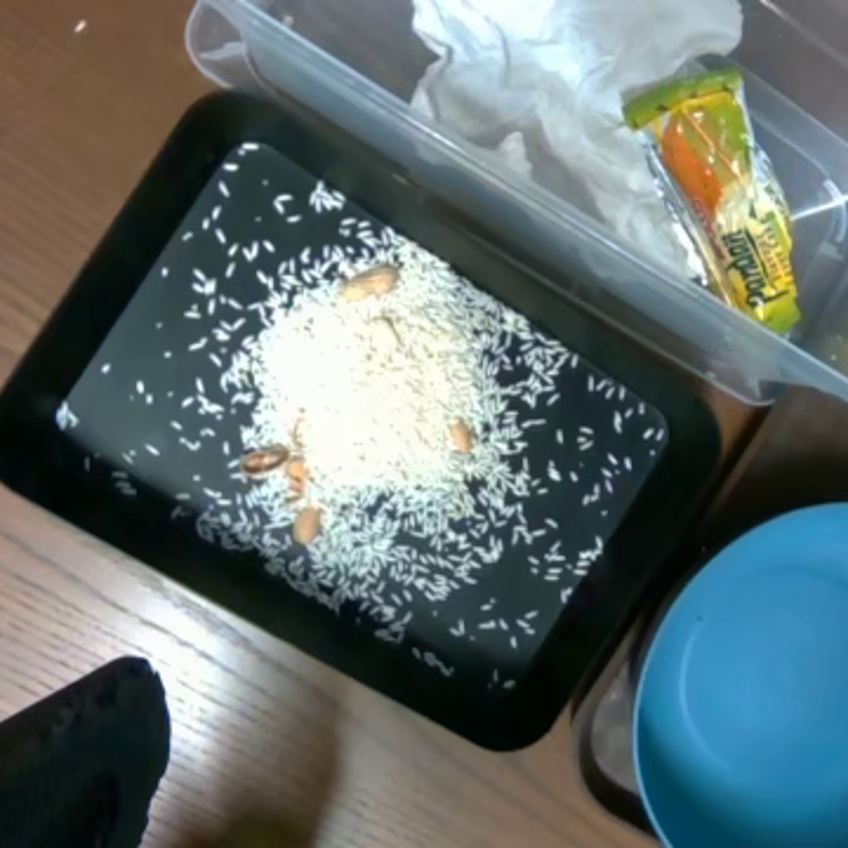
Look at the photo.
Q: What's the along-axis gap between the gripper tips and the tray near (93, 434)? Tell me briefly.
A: Around 23.0 cm forward.
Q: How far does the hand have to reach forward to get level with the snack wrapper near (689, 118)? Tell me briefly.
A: Roughly 28.3 cm ahead of the tips.
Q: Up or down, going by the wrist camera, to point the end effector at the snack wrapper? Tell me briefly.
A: That's a move up.
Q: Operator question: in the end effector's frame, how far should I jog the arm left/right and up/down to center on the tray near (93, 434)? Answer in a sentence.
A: It's 18.4 cm to the left and 8.0 cm down in the gripper's frame.
